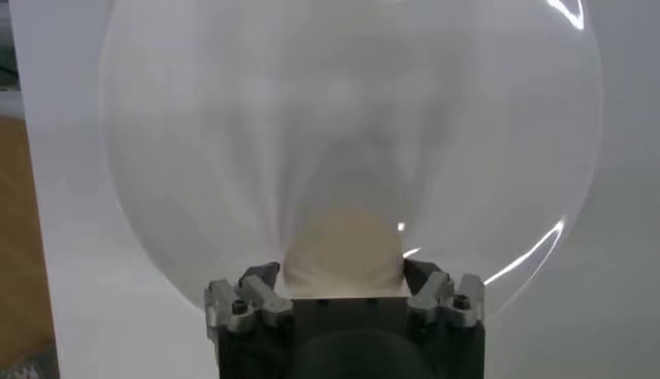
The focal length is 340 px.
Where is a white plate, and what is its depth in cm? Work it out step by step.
Position in the image: (406, 110)
Opposite edges: (109, 157), (595, 157)
Apparent size = 595 - 109 = 486 px
True size ≈ 31.8 cm
Distance = focal length · true size / apparent size = 340 · 31.8 / 486 = 22.2 cm
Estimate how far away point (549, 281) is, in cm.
25.6
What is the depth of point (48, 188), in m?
0.232
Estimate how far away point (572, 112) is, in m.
0.227
